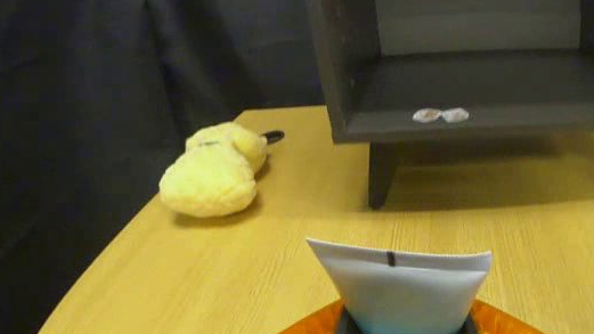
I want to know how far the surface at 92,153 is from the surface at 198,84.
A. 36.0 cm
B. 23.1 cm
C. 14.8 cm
A. 36.0 cm
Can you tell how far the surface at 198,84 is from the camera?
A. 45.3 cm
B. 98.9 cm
B. 98.9 cm
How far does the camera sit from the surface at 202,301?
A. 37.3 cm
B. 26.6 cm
A. 37.3 cm
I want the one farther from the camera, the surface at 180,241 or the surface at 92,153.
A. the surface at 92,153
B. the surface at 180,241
A. the surface at 92,153
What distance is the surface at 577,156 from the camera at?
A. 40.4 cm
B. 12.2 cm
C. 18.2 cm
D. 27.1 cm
A. 40.4 cm
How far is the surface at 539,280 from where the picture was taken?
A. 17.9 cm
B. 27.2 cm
B. 27.2 cm
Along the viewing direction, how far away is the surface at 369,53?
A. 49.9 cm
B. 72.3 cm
A. 49.9 cm
